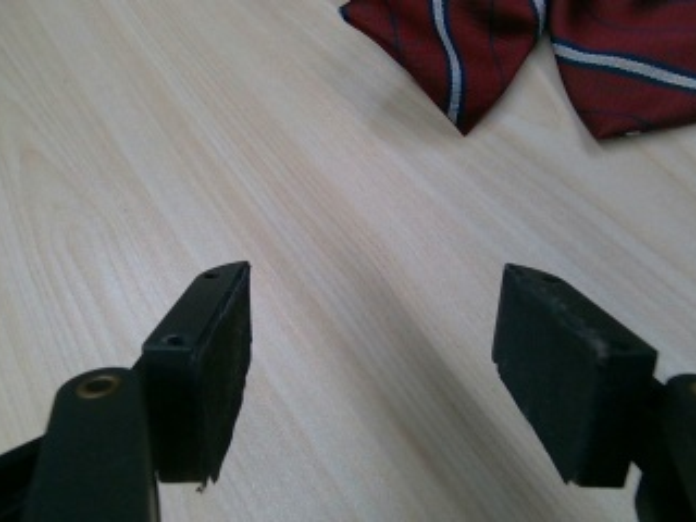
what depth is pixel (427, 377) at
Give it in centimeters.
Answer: Maybe 14.8cm.
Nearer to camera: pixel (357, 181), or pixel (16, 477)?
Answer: It looks like pixel (16, 477) is nearer.
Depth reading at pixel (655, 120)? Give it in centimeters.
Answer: Around 15.7cm.
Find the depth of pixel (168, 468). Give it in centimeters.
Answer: Around 7.1cm.
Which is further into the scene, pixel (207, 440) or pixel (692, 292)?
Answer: Probably pixel (692, 292).
